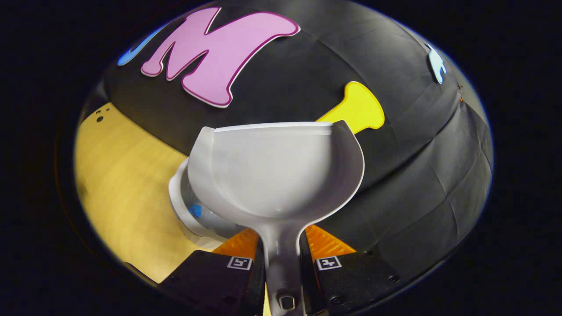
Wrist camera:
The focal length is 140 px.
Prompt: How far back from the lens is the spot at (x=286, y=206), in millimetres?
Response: 153 millimetres

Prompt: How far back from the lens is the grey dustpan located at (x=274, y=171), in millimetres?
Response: 167 millimetres

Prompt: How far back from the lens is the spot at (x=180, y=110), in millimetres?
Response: 329 millimetres

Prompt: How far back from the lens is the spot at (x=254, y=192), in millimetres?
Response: 160 millimetres

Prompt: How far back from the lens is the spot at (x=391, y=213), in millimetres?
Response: 416 millimetres

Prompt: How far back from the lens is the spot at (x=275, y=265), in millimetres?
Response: 76 millimetres

